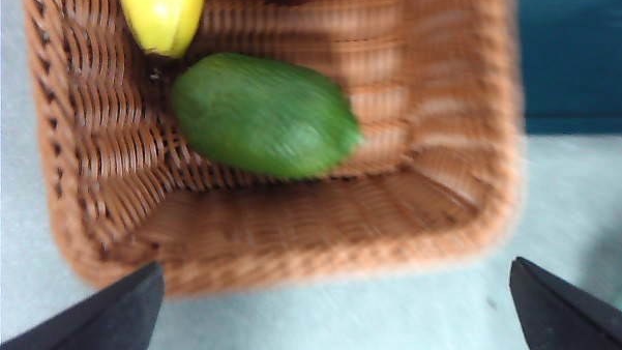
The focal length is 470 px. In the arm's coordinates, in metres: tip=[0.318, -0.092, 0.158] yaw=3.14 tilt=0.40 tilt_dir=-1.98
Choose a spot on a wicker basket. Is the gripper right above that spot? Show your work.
Wicker basket: pixel (410, 30)
Spot straight below the gripper: (309, 228)
Offset right in the picture ~ 0.057 m
Offset up in the picture ~ 0.098 m
Picture right, in the arm's axes = (cos(yaw), sin(yaw)) = (cos(3.14), sin(3.14)) = (-1.000, 0.002)
Picture up, in the arm's axes = (-sin(yaw), cos(yaw)) = (-0.002, -1.000)
Move = offset right * picture right + offset up * picture up = 0.057 * (-1.000, 0.002) + 0.098 * (-0.002, -1.000) = (-0.057, -0.098) m
Goal = tip + move = (0.318, -0.092) + (-0.057, -0.098) = (0.261, -0.190) m
Length of the move = sqrt((-0.057)**2 + (-0.098)**2) = 0.113 m
Lined up (within 0.02 m)? 0.113 >= 0.02, so no
